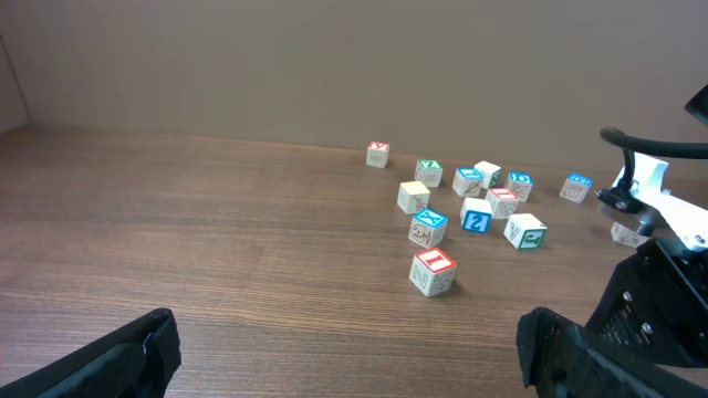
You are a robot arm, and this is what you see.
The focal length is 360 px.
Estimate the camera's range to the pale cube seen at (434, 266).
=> ~13.0 inches.
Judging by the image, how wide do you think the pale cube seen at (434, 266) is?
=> ~1.8 inches.
